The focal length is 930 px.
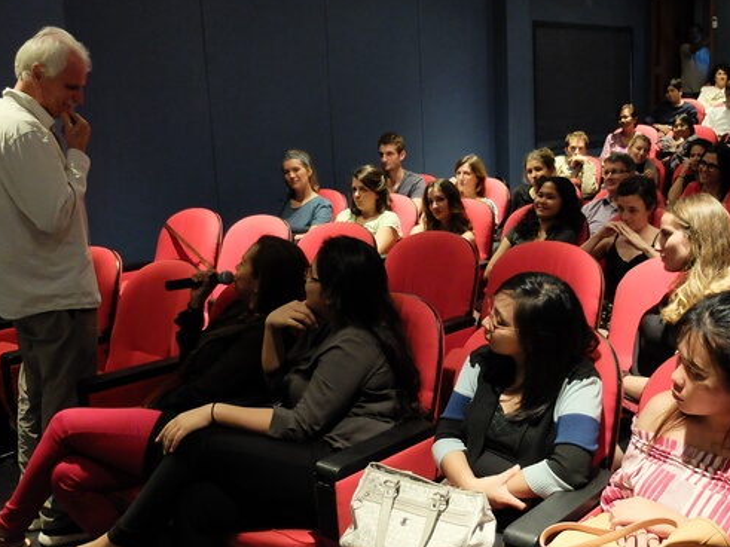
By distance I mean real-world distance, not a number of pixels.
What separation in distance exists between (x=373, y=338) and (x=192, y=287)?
110 cm

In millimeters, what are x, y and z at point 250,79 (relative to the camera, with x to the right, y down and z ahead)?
(-820, -1394, 6745)

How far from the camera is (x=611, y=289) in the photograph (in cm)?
393

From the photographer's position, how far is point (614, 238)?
12.4 ft

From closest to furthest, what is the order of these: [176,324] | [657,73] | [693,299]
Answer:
[693,299] < [176,324] < [657,73]

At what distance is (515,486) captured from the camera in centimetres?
210

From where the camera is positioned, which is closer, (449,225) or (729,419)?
(729,419)

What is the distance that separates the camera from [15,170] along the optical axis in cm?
284

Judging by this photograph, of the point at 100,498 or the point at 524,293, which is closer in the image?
the point at 524,293

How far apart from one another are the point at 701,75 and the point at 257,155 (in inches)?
254

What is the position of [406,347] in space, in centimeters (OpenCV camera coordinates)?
(12, 21, 259)

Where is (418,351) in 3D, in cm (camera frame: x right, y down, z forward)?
(16, 23, 268)

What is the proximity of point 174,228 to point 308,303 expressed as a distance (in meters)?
2.49

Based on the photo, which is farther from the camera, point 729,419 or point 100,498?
point 100,498

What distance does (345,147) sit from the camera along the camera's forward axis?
24.5 ft

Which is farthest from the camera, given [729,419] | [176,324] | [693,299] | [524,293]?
[176,324]

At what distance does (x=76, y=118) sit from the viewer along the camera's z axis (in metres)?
3.02

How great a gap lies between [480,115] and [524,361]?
22.0 feet

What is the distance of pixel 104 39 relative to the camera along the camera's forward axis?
597 centimetres

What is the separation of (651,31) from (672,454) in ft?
33.8

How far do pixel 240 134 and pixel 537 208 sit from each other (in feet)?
10.3

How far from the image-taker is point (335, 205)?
605 centimetres

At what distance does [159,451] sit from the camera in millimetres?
2646
